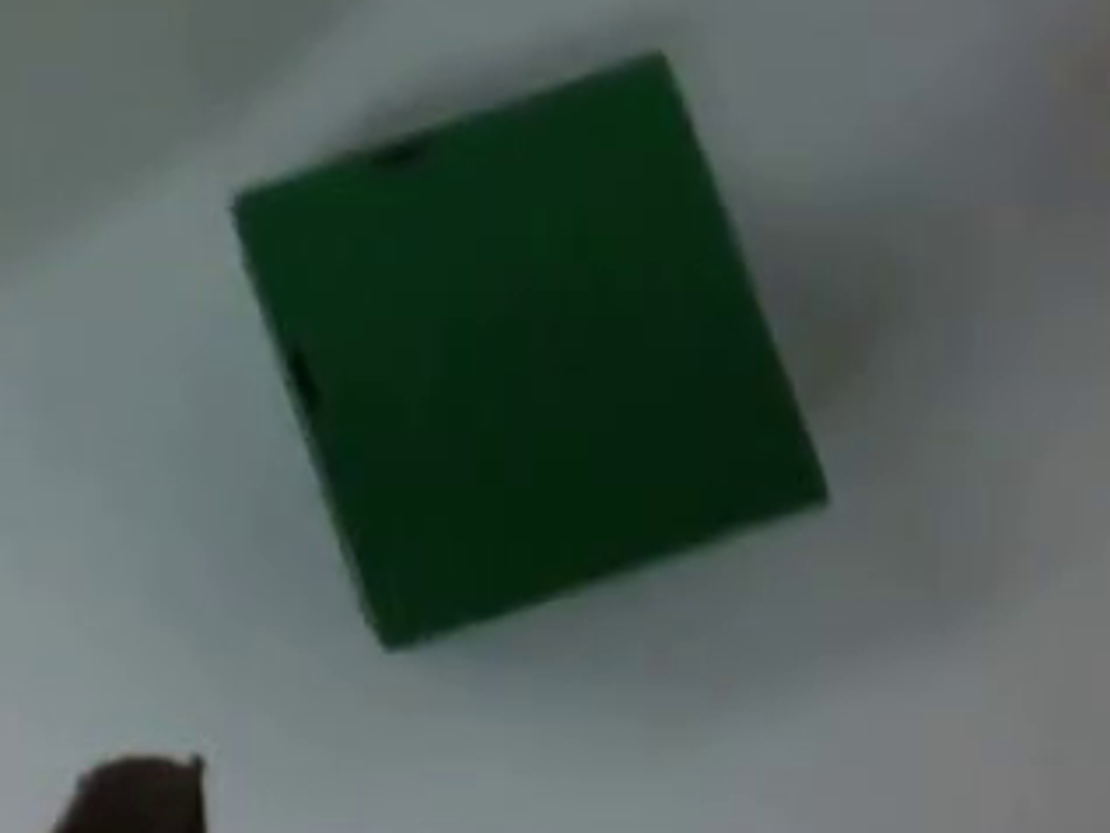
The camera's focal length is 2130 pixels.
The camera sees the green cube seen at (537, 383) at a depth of 0.221 m.
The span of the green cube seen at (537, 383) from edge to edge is 0.049 m.
